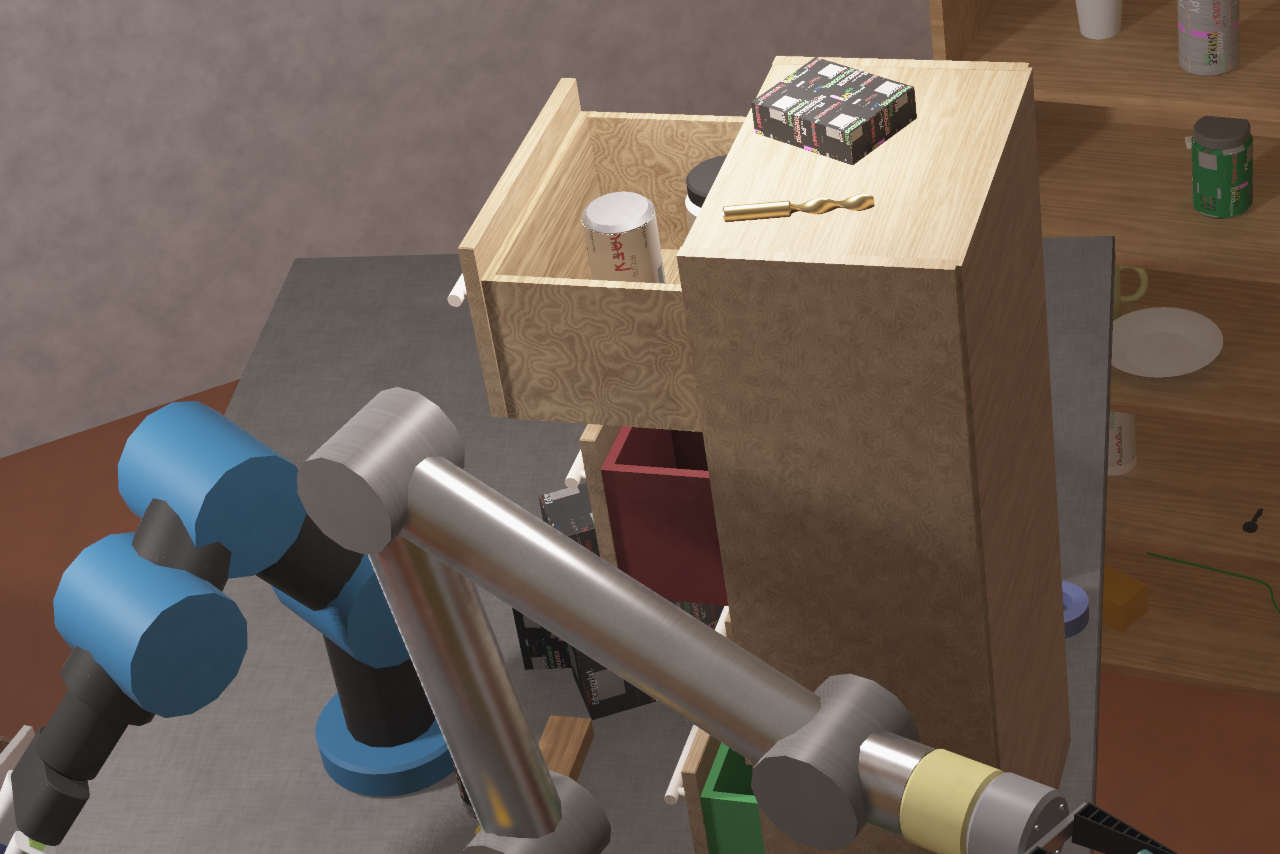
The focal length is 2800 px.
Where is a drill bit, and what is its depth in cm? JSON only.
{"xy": [790, 208], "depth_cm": 191.4}
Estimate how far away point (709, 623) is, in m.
2.520
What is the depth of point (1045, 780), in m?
2.315
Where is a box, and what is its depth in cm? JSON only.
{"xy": [834, 110], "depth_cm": 197.5}
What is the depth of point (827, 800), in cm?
188.3
